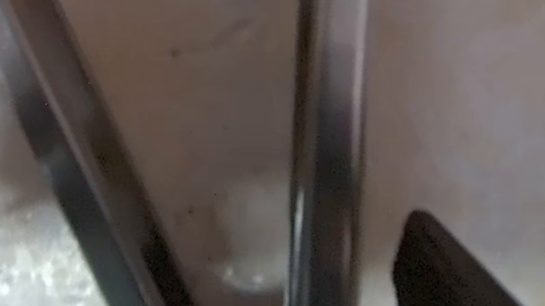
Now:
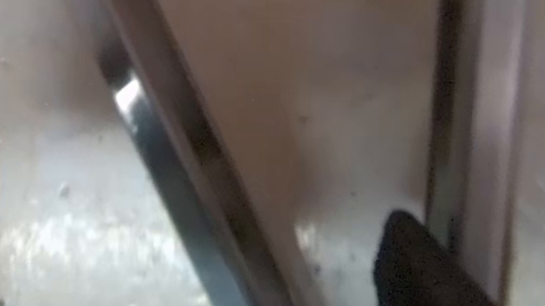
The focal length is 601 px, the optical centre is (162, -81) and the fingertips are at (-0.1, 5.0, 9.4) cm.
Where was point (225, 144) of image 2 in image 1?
[96, 81]
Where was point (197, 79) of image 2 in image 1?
[67, 14]
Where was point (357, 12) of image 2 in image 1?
out of view
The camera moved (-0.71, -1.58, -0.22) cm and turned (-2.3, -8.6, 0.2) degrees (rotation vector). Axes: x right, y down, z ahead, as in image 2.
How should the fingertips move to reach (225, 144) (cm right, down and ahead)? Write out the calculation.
In image 1: (96, 81)
Lens distortion: small
Without the rotation = (96, 81) rotated by (2.3, 8.6, -0.2) degrees = (187, 55)
Parallax in y = 55 − 144 = -89 px
Pixels from centre = 55 − (-81) = 136 px
Depth = (focal length × move down − pixels from centre × move ahead) ÷ parallax = (601 × (-1.58) − 136 × (-0.22)) ÷ (-89) = (-949.58 − (-29.92)) ÷ (-89) = -919.66 ÷ (-89) = 10.3 cm
Right of the camera ≈ 1.1 cm
Down from the camera ≈ 3.6 cm
From the fingertips = (right, down, depth) − fingertips = (1.1, 3.6, 10.3) − (-0.1, 5.0, 9.4) = (1.2, -1.4, 0.9) cm
Would closing now pinch that exact spot? maybe
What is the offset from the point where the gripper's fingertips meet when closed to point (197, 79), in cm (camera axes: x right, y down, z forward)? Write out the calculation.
In image 1: (67, 14)
Lens distortion: small
Without the rotation = (67, 14) rotated by (2.3, 8.6, -0.2) degrees = (159, -11)
Parallax in y = -11 − 79 = -90 px
Pixels from centre = -11 − (-81) = 70 px
Depth = (focal length × move down − pixels from centre × move ahead) ÷ parallax = (601 × (-1.58) − 70 × (-0.22)) ÷ (-90) = (-949.58 − (-15.4)) ÷ (-90) = -934.18 ÷ (-90) = 10.4 cm
Right of the camera ≈ 0.6 cm
Down from the camera ≈ 2.6 cm
From the fingertips = (right, down, depth) − fingertips = (0.6, 2.6, 10.4) − (-0.1, 5.0, 9.4) = (0.7, -2.4, 1.0) cm
Would closing now pinch that exact spot? no
